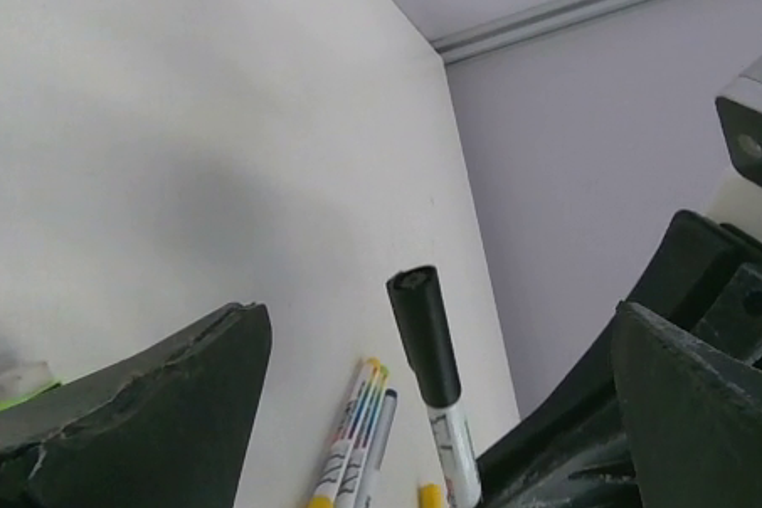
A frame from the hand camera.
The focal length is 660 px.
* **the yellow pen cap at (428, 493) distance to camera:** 0.410 m.
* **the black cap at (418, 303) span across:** 0.012 m.
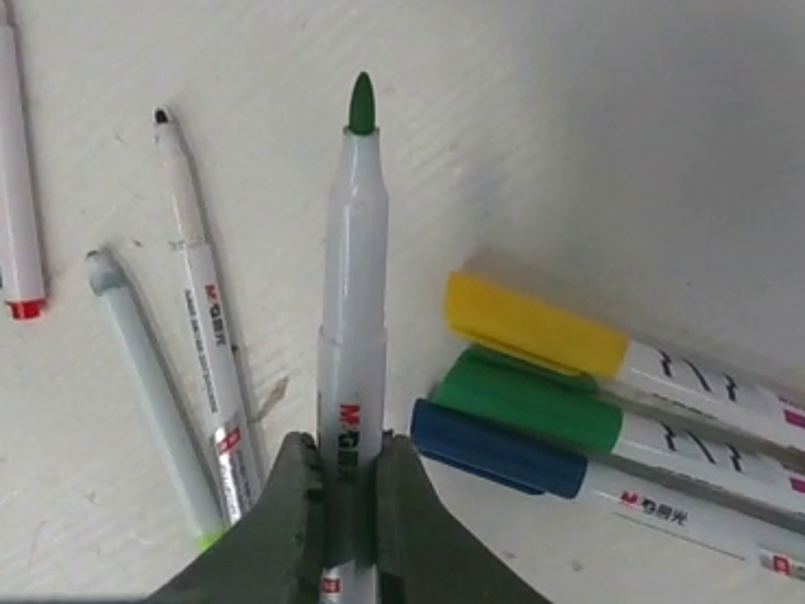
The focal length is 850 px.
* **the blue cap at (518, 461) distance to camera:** 0.194 m.
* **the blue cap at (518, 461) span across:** 0.013 m.
